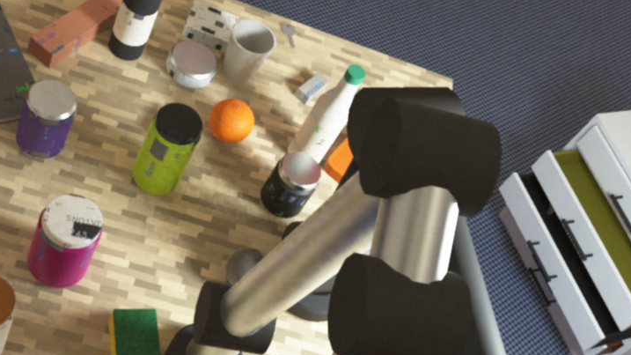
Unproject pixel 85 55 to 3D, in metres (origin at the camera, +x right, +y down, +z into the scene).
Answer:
(-0.387, -0.204, 1.651)

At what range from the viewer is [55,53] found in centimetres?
158.4

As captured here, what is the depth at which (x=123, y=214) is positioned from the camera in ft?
4.946

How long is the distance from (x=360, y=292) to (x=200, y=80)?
3.203 ft

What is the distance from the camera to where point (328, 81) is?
5.907 feet

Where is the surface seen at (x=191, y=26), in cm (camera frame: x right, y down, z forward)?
(-22.0, -26.7, 174.0)

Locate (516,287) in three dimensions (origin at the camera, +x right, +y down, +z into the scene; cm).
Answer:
(56.2, 30.8, 276.1)

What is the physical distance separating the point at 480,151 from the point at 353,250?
0.201 meters

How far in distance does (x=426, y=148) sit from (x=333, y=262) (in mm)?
239

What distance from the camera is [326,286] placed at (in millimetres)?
1458

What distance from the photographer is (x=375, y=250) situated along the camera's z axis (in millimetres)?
797

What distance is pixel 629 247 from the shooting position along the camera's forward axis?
2.565 metres

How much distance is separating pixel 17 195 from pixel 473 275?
69.8cm

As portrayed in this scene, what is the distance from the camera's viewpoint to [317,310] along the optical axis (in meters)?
1.502

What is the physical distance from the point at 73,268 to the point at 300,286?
0.436m

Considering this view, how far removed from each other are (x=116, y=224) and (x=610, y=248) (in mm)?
1498

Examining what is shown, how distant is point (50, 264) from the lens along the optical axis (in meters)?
1.344

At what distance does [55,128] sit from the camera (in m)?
1.444
